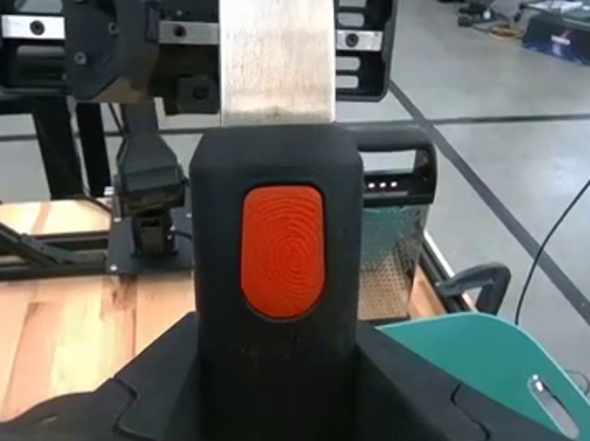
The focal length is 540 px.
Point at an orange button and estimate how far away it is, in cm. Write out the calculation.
Pixel: (283, 232)
Edges: (283, 185), (283, 317)
Apparent span = 317 - 185 = 132 px
Actual span ≈ 2.0 cm
Distance = focal length * actual span / apparent span = 540 * 2.0 / 132 = 8.2 cm
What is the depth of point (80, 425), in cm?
6.0
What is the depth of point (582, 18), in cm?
379.9
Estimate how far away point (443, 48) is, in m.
3.946
